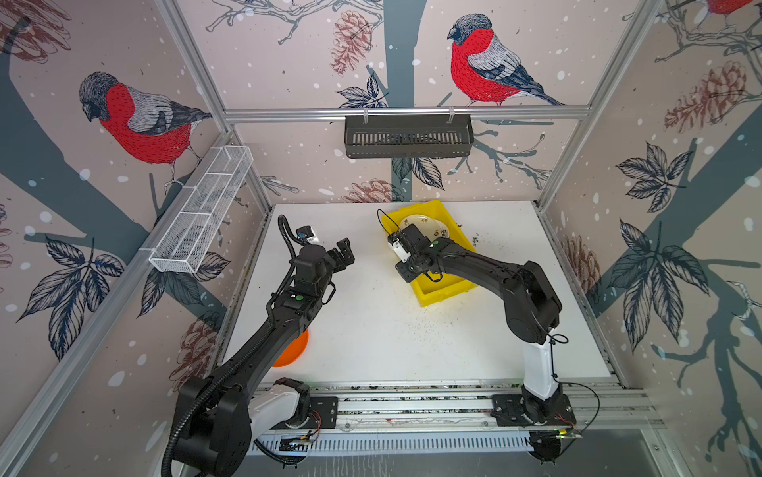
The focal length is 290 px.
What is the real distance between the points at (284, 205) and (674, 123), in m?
1.282
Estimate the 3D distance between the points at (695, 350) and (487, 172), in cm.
78.9
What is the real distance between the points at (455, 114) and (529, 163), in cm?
41.1
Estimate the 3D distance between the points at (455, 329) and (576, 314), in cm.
40.1
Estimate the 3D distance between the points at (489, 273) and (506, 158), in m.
0.726
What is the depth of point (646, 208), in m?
0.744
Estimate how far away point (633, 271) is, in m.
0.796
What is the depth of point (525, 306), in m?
0.515
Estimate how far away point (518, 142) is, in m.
1.082
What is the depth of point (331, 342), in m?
0.873
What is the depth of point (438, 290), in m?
0.874
